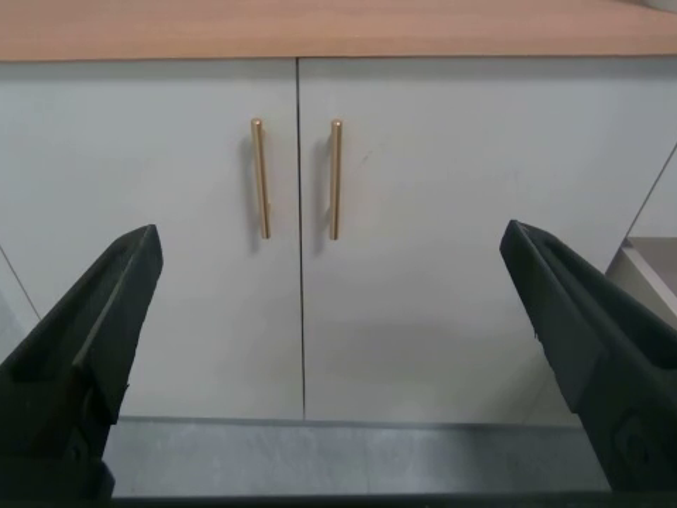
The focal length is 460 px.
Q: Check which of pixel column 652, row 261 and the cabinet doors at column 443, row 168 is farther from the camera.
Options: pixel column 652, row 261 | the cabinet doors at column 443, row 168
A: pixel column 652, row 261
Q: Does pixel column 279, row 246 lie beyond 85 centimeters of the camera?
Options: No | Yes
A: No
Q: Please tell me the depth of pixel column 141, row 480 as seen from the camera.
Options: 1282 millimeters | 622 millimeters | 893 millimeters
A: 893 millimeters
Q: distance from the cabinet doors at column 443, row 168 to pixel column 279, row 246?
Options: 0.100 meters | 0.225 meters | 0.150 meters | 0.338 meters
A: 0.225 meters
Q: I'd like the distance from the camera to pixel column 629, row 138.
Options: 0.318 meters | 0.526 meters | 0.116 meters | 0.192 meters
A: 0.526 meters
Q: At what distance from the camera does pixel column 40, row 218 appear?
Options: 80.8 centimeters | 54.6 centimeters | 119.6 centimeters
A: 54.6 centimeters
